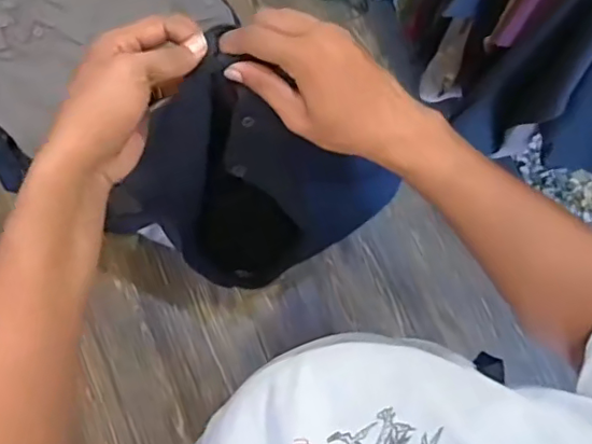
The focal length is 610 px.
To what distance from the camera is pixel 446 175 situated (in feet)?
1.412

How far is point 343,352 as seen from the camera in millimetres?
456

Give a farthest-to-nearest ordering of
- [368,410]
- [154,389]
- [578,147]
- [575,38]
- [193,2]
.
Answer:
[154,389] > [193,2] > [578,147] > [575,38] > [368,410]

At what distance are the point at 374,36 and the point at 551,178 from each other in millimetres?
635

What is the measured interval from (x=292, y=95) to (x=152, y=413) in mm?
1235

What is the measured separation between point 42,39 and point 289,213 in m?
0.706

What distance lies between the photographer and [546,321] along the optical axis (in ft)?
1.489

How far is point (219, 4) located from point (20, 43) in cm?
36.5

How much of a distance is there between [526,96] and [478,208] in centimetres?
56.6

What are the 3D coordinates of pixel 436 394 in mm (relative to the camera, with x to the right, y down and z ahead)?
(84, 104, 364)

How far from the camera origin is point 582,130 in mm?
972

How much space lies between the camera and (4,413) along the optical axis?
379mm

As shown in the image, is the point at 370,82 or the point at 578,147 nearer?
the point at 370,82

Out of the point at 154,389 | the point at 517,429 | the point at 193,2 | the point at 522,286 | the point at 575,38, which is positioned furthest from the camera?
the point at 154,389

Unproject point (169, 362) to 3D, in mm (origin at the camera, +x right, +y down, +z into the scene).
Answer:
(-310, 345, 1513)

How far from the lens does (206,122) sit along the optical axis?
483 millimetres

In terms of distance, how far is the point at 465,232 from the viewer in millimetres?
450

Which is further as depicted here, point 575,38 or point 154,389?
point 154,389

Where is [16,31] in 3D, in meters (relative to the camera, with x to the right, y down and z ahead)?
(-0.482, -0.328, 1.062)

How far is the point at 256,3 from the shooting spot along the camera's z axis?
69.00 inches

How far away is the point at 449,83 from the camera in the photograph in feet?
3.807

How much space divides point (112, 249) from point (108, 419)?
0.404 m

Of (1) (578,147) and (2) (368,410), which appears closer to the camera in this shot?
(2) (368,410)
